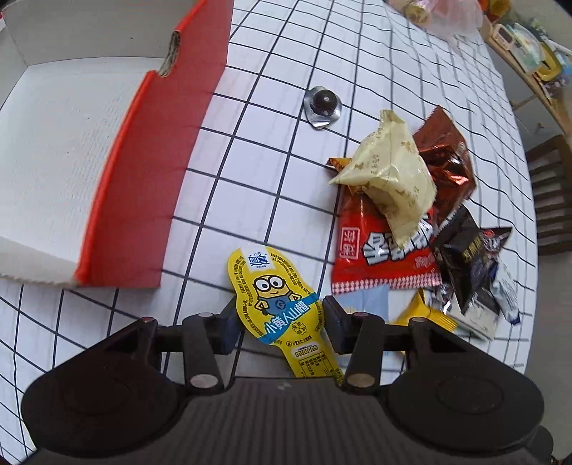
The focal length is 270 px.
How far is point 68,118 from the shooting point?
0.162m

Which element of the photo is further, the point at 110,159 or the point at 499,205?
the point at 499,205

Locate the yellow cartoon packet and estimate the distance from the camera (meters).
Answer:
(277, 293), 0.139 meters

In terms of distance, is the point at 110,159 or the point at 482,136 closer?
the point at 110,159

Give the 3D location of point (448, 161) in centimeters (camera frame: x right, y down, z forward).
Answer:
(13.8, -6.3, 18.5)

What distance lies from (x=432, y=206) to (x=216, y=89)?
0.207m

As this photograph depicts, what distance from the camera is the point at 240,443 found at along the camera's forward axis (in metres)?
0.041

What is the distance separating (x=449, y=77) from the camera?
29.6 cm

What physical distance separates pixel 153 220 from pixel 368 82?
253 mm

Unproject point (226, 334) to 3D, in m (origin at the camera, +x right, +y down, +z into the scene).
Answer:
(-0.023, 0.039, 0.102)

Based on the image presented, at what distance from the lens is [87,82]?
0.559ft

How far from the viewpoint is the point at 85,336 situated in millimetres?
142

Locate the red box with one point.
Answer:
(107, 150)

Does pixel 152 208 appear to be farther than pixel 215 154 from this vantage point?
No

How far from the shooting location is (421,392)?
0.051m

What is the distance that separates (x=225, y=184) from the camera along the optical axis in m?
0.187

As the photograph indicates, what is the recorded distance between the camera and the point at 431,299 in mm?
208

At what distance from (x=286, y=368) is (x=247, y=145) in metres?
0.168

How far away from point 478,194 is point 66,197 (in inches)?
16.32
